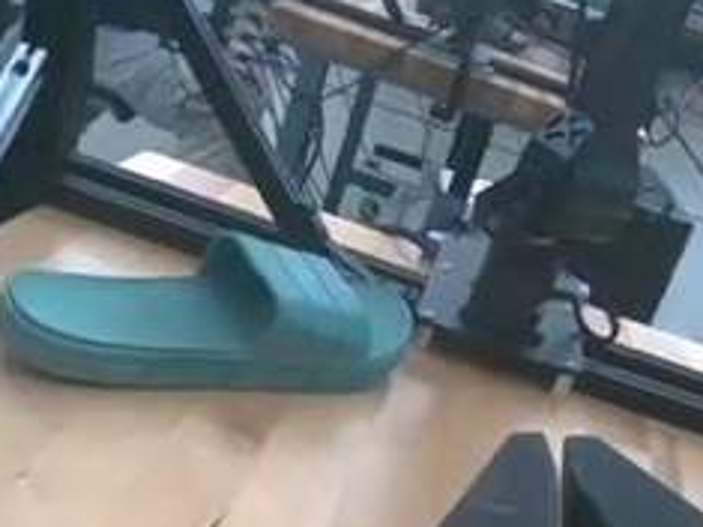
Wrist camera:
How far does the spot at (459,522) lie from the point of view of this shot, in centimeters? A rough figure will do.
8
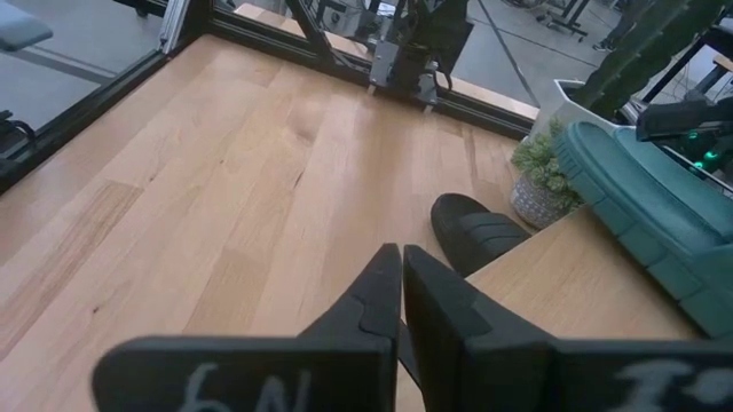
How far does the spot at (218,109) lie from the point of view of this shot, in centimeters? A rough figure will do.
49
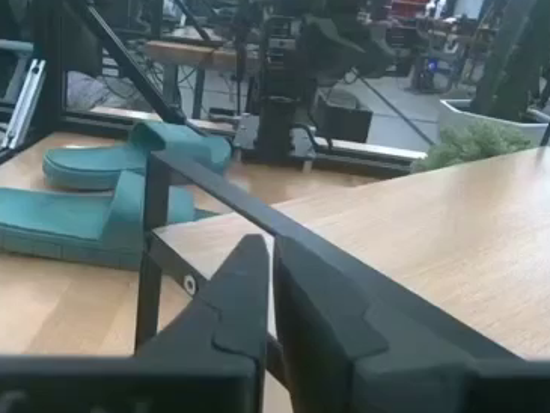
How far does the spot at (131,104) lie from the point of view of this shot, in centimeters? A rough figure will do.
82
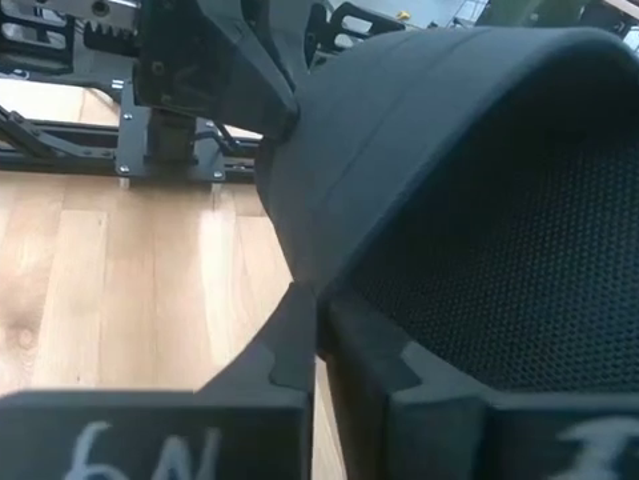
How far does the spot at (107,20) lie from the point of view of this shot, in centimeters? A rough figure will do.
16
